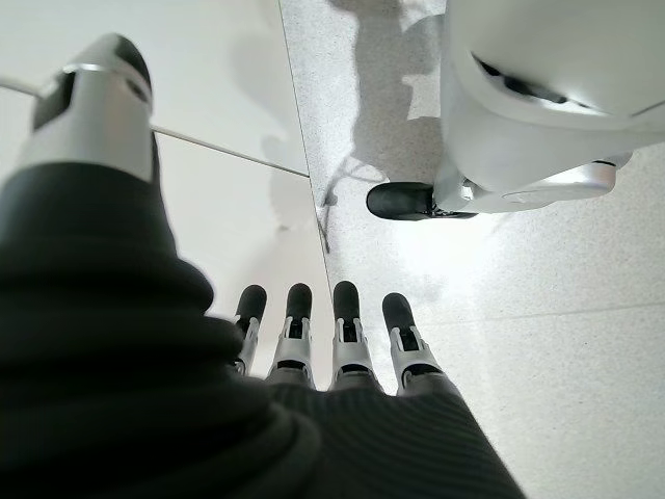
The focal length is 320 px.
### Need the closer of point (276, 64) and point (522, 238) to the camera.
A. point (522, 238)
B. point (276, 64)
B

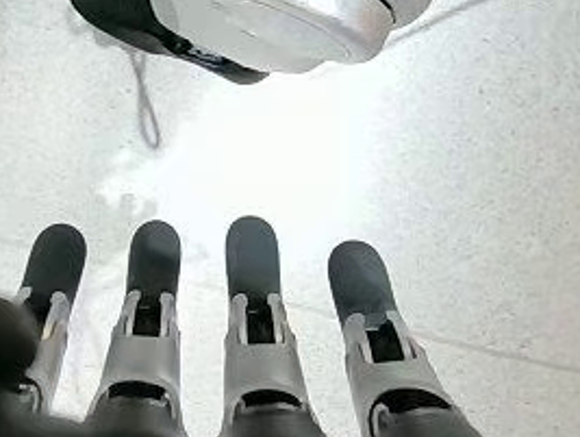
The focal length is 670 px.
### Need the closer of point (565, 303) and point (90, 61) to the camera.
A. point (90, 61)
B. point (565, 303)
A

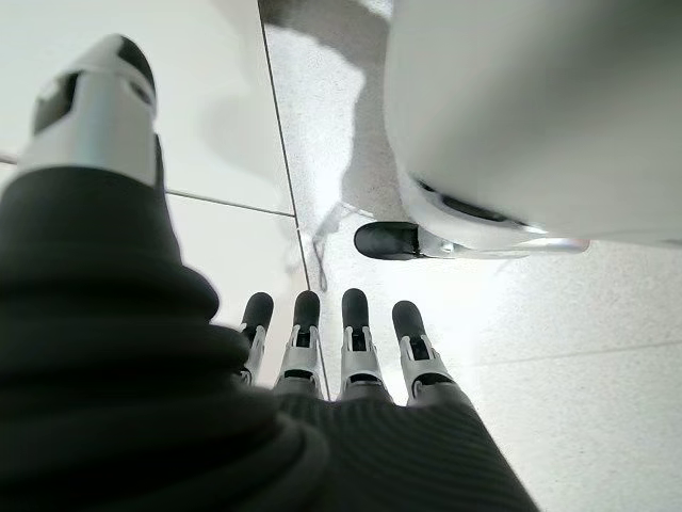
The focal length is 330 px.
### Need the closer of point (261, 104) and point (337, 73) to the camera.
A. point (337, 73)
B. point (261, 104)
B

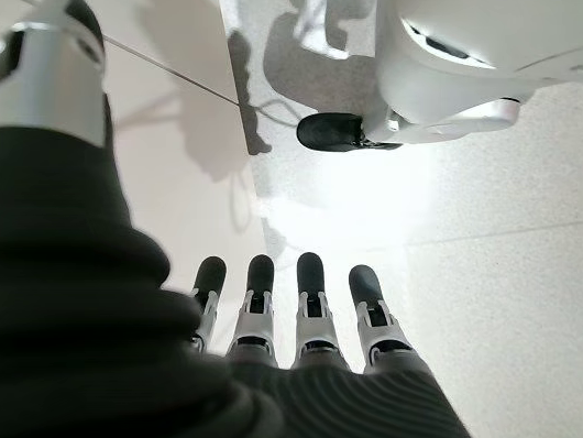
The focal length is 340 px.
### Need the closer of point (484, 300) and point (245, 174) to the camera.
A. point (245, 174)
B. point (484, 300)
A

